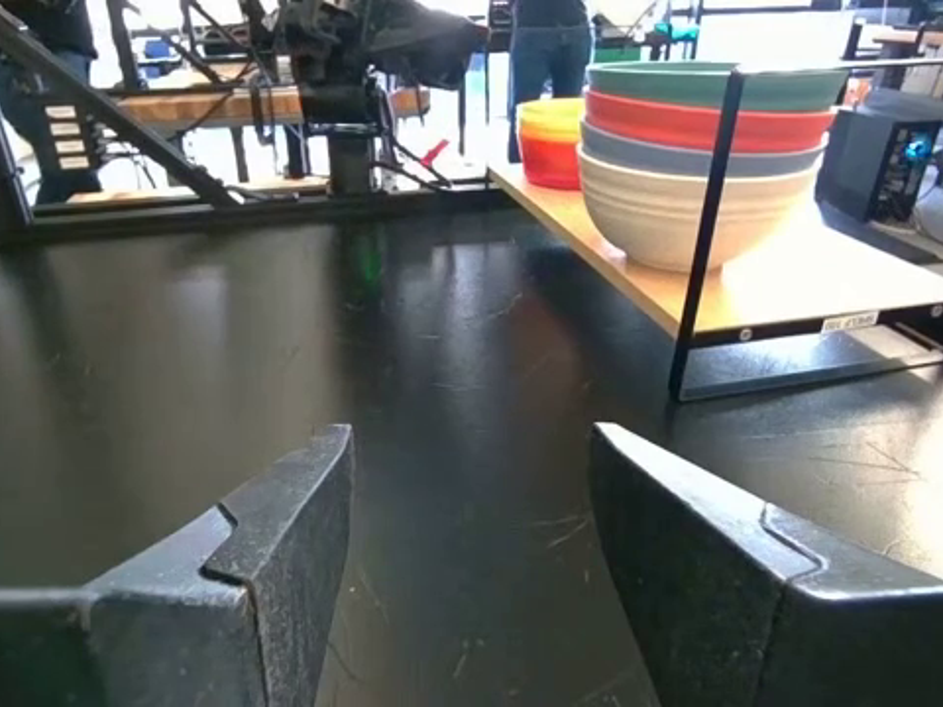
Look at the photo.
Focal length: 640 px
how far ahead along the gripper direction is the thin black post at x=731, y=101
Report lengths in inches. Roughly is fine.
9 in
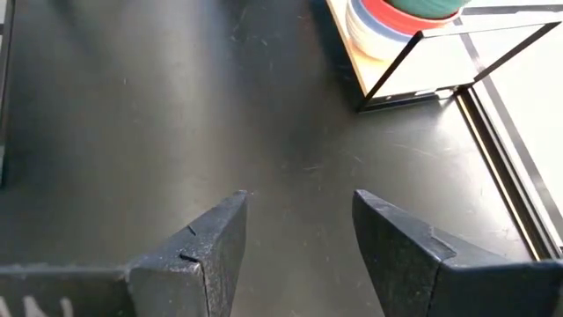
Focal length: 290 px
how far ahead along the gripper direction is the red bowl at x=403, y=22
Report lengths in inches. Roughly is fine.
12 in
